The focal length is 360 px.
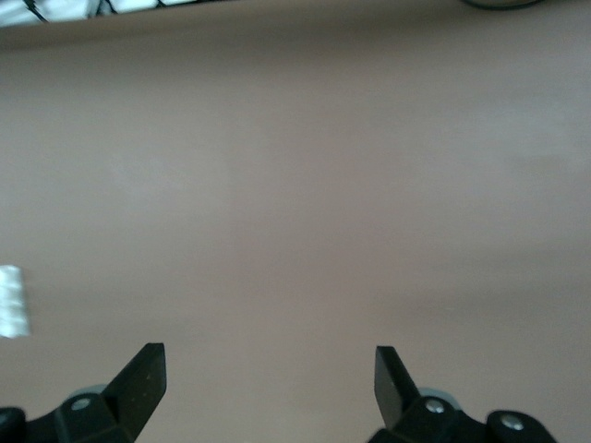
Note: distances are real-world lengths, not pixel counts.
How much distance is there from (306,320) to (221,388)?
0.644 feet

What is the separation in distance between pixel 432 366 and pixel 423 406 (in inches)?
22.25

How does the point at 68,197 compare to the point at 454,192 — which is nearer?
the point at 454,192

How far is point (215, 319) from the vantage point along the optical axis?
2.039 feet

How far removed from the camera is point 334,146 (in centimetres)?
58.7

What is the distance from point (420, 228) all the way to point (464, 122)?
18.4 cm

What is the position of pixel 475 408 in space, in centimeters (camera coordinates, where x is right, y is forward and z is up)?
(30.1, 60.0, -31.5)

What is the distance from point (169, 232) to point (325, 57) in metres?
0.392

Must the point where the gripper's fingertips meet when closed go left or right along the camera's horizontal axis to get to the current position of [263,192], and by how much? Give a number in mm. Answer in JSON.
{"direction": "left", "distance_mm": 47}

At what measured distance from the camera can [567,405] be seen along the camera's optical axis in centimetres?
58.8

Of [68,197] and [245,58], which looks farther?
[68,197]

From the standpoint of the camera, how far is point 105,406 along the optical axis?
109 millimetres

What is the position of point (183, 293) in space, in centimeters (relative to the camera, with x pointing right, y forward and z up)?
(-20.0, 62.2, -12.2)

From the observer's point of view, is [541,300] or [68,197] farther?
[68,197]

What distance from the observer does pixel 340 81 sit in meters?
0.579

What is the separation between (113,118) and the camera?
0.608 meters

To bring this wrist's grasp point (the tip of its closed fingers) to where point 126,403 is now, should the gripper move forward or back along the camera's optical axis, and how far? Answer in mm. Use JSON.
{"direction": "back", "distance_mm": 47}

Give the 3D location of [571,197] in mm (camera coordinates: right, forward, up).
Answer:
(437, 566, 42)

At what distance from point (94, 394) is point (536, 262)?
651 mm

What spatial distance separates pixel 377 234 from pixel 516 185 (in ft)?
0.775

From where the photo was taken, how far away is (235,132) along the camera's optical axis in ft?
1.956

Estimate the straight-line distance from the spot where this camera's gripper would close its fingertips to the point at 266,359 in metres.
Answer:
0.492

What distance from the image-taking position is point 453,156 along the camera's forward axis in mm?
576

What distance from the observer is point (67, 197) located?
2.047ft

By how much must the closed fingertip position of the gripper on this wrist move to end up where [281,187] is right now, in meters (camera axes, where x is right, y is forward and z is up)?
(-0.017, 0.434, 0.118)
